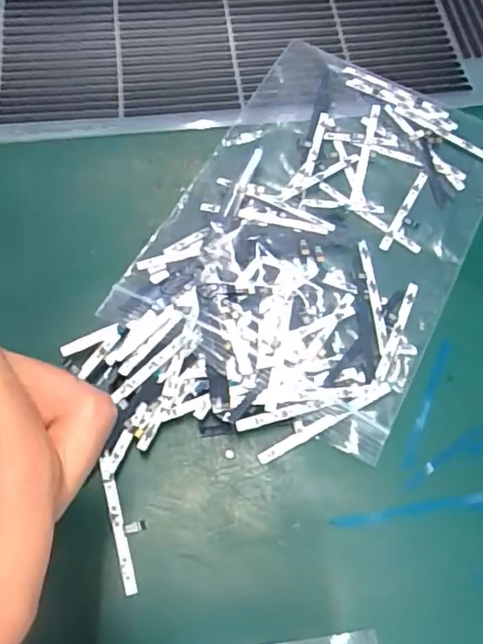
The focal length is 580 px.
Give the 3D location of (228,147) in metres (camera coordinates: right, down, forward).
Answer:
(-0.006, -0.085, 0.282)

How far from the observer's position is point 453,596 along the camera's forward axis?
210mm

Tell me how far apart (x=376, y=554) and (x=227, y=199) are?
0.540ft

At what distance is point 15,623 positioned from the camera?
0.123 meters

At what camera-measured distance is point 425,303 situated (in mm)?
257

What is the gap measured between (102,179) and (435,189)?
0.165m

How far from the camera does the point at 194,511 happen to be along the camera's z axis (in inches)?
8.72

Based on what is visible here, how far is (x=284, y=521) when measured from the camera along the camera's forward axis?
221mm

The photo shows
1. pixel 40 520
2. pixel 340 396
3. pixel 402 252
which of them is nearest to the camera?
pixel 40 520

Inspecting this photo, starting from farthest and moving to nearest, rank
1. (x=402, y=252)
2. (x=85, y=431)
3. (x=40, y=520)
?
(x=402, y=252), (x=85, y=431), (x=40, y=520)

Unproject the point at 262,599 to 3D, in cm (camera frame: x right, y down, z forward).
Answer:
(0.7, 9.9, 21.1)

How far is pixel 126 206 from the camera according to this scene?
0.278 meters

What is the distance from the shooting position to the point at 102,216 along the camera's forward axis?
0.906 ft

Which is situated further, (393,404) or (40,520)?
(393,404)

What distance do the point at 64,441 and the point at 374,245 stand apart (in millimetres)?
172

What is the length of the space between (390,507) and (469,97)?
0.221 metres

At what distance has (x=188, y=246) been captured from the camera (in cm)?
26.0

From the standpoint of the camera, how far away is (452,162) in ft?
0.961

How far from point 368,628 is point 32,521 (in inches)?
5.34

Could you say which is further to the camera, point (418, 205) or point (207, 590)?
point (418, 205)

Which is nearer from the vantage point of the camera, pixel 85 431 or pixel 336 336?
pixel 85 431

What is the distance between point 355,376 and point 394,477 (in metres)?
0.042

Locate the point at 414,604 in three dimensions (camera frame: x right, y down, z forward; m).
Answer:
(0.062, 0.101, 0.210)
